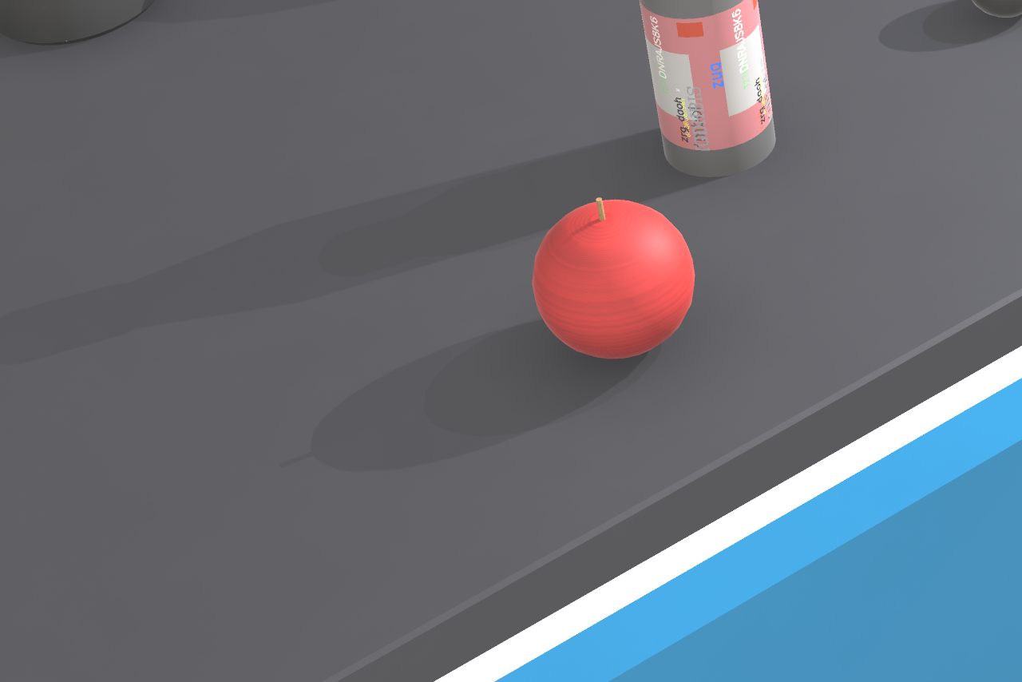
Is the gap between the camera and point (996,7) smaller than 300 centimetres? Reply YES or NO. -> YES
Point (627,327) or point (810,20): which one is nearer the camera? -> Should be point (627,327).
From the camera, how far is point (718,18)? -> Roughly 122 centimetres from the viewpoint.
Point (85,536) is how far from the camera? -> That's 115 centimetres.
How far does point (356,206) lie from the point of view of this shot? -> Around 130 centimetres.
